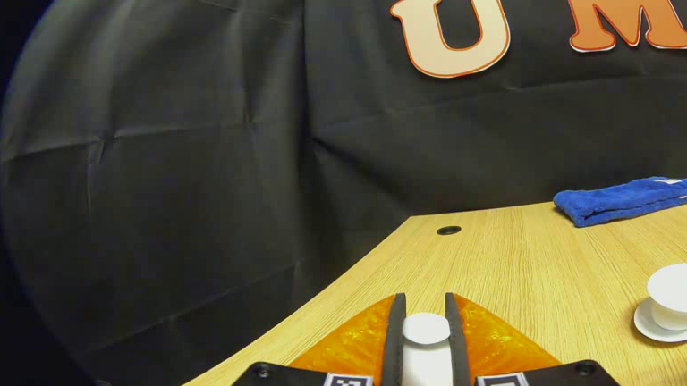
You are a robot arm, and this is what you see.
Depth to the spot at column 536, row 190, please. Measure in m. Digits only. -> 0.602
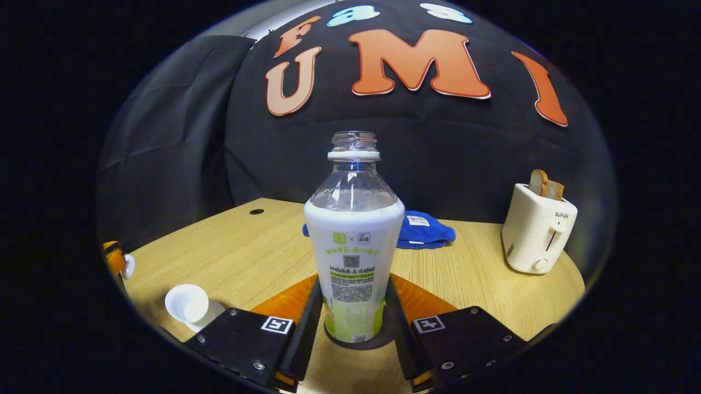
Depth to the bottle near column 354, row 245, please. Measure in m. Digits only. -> 0.084
